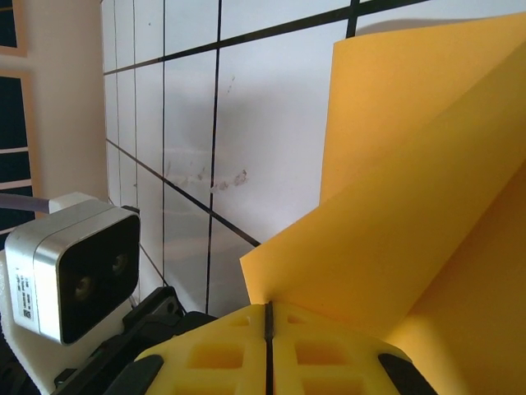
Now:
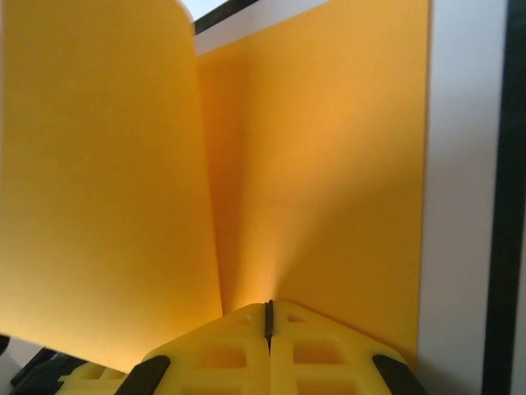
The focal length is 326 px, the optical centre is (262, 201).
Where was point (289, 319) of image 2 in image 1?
on the gripper
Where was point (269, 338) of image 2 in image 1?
on the gripper
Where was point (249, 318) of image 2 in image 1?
on the gripper
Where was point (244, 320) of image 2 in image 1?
on the gripper
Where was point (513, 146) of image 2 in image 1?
out of view
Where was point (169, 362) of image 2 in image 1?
on the gripper
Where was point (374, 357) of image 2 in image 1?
on the gripper
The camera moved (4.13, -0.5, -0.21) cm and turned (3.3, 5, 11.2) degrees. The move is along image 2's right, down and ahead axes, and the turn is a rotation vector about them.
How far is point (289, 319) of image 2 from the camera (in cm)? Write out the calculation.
Match in image 1: it moves with the camera, so can't triangulate
Depth ~ 8.0 cm
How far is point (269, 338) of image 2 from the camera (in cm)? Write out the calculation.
Match in image 1: it moves with the camera, so can't triangulate
Depth ~ 7.0 cm
